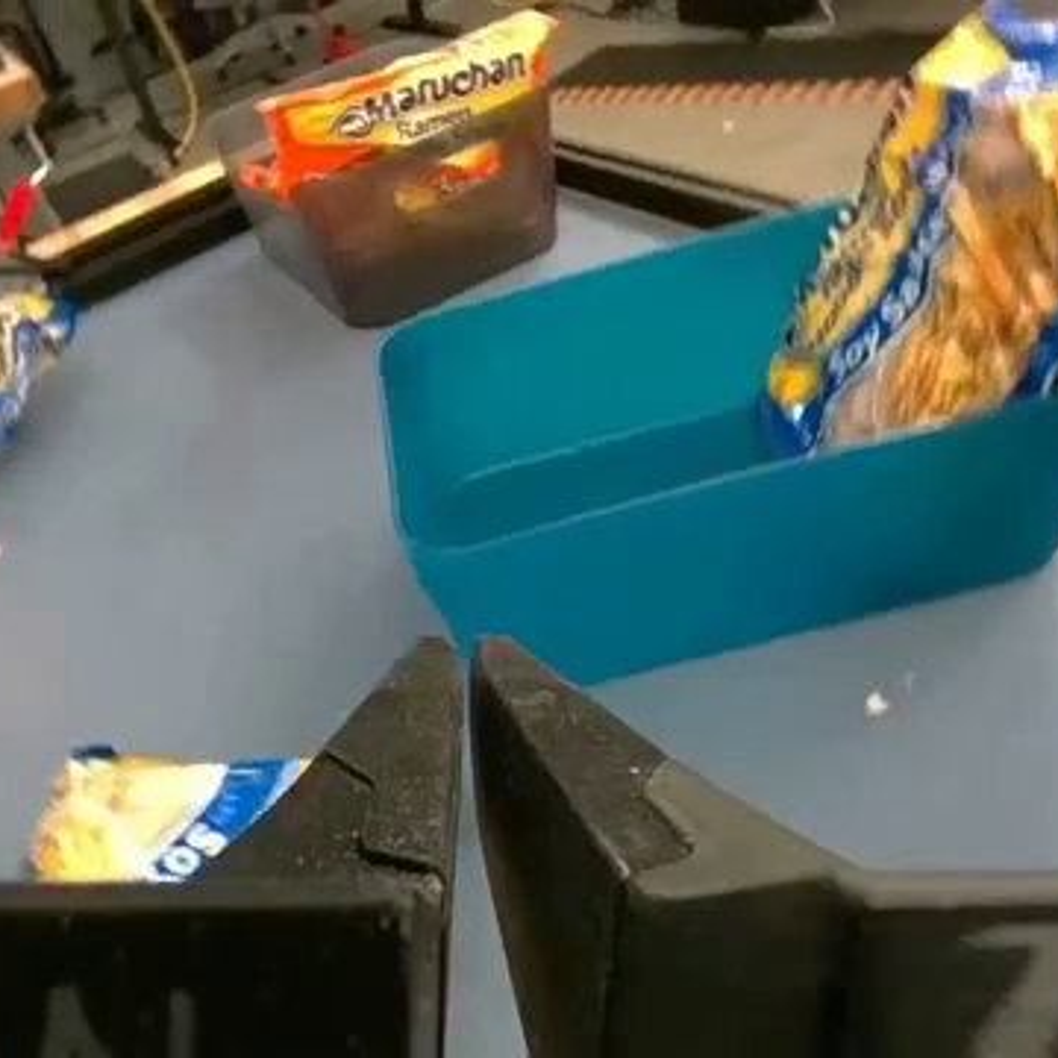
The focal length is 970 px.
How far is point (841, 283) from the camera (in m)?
0.29
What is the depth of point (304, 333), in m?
0.49
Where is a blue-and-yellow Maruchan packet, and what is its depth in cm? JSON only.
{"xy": [148, 812], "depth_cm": 23.7}
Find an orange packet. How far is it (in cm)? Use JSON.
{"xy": [345, 119], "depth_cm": 41.4}
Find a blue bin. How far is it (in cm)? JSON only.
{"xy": [618, 539], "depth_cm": 23.2}
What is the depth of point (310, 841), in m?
0.06
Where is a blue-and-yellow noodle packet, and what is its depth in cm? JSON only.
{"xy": [977, 295], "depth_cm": 23.4}
